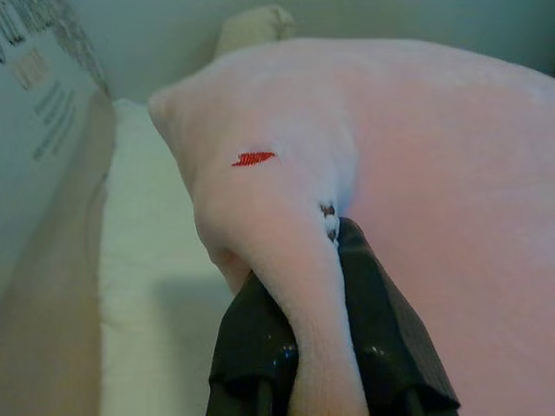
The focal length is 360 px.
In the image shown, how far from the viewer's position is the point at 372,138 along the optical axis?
0.410 feet

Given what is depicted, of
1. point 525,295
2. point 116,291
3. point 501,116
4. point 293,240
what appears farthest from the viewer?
point 116,291

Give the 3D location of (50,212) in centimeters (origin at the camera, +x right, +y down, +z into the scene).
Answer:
(-31.9, 0.7, 50.0)

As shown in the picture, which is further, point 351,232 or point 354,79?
point 354,79

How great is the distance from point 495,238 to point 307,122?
0.222ft

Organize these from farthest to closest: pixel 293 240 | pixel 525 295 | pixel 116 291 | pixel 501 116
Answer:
1. pixel 116 291
2. pixel 501 116
3. pixel 525 295
4. pixel 293 240

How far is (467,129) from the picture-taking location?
13.6cm

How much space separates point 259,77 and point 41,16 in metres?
0.924

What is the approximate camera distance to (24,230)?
419 mm

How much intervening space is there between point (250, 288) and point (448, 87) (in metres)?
0.130

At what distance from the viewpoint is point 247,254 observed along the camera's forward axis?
6.6cm

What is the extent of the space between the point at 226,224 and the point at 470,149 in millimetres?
104

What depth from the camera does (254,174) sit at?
77 mm

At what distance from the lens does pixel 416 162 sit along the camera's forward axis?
123mm

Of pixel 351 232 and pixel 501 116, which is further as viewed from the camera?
pixel 501 116

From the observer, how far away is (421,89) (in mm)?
145

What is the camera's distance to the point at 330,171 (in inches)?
3.87

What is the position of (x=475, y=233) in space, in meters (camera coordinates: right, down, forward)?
(0.061, 0.008, 0.109)

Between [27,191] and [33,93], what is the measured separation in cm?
23.4

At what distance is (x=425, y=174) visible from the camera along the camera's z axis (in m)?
0.121

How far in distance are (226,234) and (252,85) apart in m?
0.079

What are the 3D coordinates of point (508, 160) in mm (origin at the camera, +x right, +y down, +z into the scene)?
(85, -17, 130)

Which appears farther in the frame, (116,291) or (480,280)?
(116,291)
